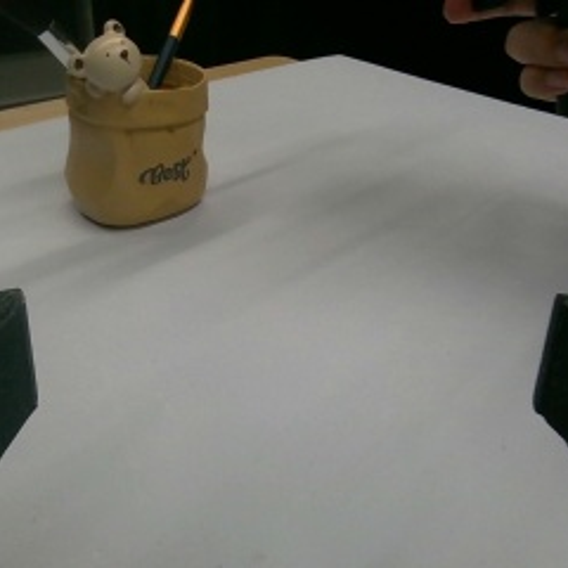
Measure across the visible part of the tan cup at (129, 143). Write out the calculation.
Actual size ≈ 7.3 cm
Opposite edges: (69, 143), (202, 143)
Size in the image = 202 - 69 = 133 px
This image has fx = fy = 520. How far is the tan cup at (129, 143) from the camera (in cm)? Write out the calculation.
Distance = focal length * actual size / size in the image = 520 * 7.3 / 133 = 28.5 cm
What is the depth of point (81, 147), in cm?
27.8
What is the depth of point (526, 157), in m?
0.431
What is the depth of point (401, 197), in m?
0.356
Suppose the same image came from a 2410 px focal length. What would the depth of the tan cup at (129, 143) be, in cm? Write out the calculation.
Distance = focal length * actual size / size in the image = 2410 * 7.3 / 133 = 132.3 cm
